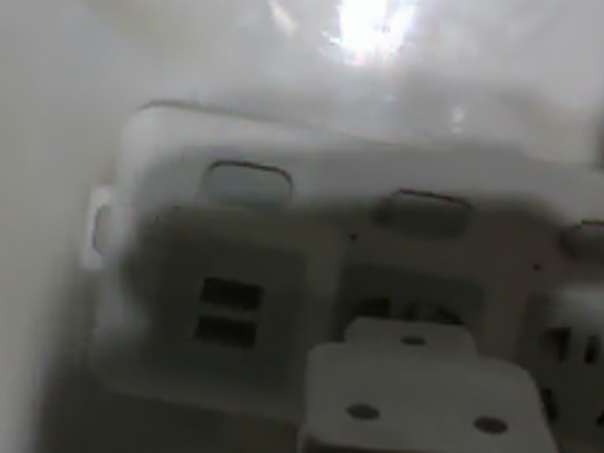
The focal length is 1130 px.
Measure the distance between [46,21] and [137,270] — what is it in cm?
7.2

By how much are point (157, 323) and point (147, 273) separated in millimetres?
12

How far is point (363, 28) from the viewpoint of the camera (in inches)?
11.34

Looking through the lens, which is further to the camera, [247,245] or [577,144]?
[577,144]

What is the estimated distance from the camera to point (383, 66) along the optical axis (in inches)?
11.39

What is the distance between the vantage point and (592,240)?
0.868ft

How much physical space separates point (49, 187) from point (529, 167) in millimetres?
121

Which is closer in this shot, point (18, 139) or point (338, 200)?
point (338, 200)

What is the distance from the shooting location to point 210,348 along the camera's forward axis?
0.27 m

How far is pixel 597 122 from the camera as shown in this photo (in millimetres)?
292

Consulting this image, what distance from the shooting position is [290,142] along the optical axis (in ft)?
0.86

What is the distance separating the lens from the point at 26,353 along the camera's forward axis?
298 millimetres

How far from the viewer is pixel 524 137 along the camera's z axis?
11.50 inches

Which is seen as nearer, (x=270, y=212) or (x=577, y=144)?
(x=270, y=212)

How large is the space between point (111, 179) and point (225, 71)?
0.133 feet

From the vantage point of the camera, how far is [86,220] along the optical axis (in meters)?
0.29

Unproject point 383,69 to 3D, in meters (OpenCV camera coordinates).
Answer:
(0.021, -0.040, 0.289)

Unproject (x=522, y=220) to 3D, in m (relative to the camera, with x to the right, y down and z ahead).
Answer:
(0.050, -0.001, 0.264)

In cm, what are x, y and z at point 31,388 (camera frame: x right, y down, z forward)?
(-7.2, 4.3, 29.9)

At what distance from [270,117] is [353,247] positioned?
0.05 meters

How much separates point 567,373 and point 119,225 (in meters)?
0.11
